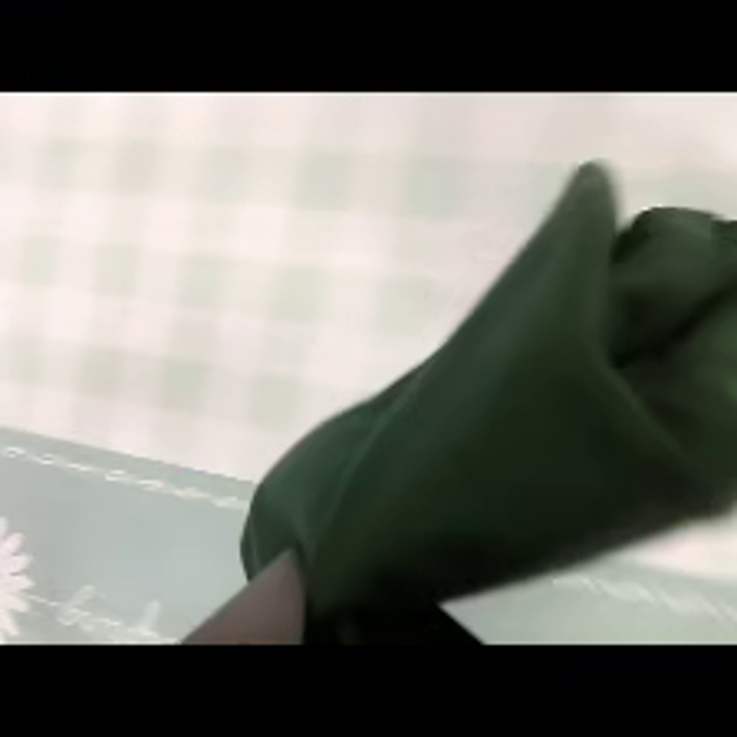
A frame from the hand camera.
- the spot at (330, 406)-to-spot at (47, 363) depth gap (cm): 9.9
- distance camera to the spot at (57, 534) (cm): 63.2
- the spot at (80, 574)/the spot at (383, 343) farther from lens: spot at (80, 574)
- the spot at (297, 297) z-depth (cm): 54.0
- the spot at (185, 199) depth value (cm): 57.3
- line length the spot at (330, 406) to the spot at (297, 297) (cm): 8.2
